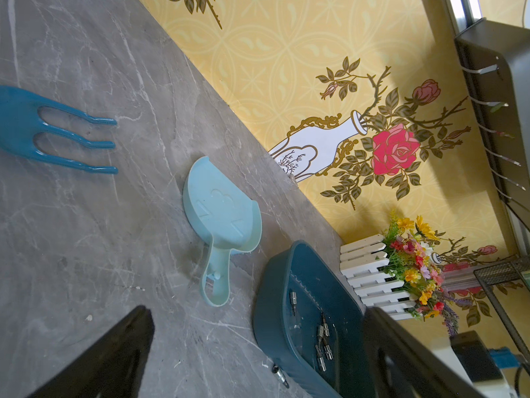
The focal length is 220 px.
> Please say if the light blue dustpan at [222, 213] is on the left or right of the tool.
left
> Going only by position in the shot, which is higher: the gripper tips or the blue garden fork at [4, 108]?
the blue garden fork at [4, 108]
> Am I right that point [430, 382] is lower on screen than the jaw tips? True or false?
true
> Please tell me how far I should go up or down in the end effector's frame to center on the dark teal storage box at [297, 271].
21.6 centimeters down
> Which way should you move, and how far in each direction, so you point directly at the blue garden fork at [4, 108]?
21.0 centimeters left and 6.3 centimeters up
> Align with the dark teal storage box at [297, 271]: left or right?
right
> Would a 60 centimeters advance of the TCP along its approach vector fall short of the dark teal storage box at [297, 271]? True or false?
false
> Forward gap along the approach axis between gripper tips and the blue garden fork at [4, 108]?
13.3 centimeters
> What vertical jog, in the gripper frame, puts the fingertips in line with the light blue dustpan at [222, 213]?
9.4 centimeters down
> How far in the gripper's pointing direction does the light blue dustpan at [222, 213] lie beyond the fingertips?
23.3 centimeters
